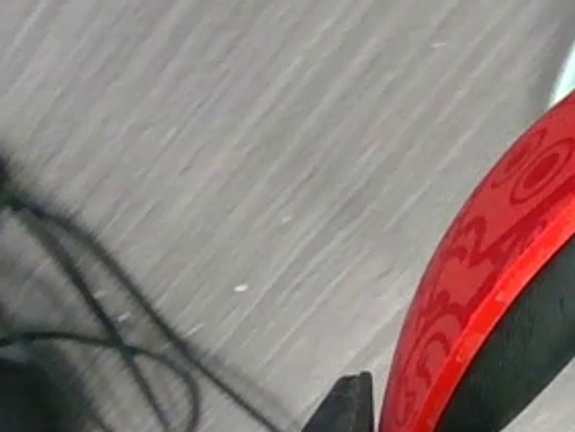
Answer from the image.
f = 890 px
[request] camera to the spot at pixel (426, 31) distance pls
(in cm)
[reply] 33.8 cm
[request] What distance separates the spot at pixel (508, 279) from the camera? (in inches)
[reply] 3.5 in
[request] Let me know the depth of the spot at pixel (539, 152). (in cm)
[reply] 10.0 cm
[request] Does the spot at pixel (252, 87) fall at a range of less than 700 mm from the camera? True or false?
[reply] True
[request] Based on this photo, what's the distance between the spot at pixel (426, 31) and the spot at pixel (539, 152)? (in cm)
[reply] 24.7 cm
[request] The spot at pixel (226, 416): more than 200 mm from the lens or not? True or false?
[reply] True
